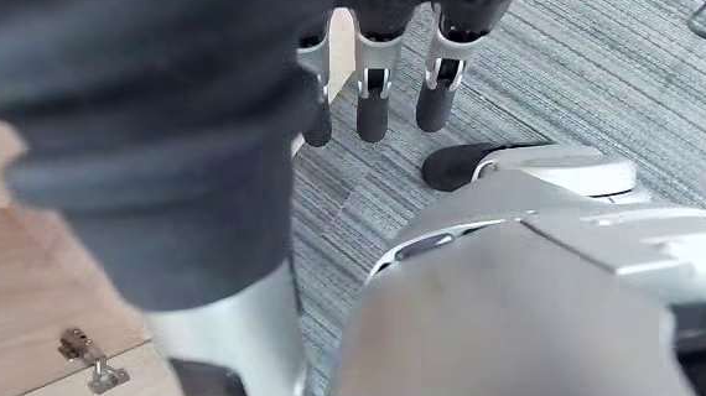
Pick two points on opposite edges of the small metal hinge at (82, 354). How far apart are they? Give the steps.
Actual size ~ 10.2 cm
Opposite edges: (61, 334), (114, 386)
Size in the image = sqrt((114 - 61)**2 + (386 - 334)**2) = 74 px
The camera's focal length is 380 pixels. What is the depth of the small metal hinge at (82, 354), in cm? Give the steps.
Distance from the camera = focal length * actual size / size in the image = 380 * 10.2 / 74 = 52.4 cm
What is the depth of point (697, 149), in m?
0.502
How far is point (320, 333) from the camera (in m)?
0.621
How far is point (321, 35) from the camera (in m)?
0.119
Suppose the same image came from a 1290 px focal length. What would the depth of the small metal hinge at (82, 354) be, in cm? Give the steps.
Distance from the camera = focal length * actual size / size in the image = 1290 * 10.2 / 74 = 177.8 cm
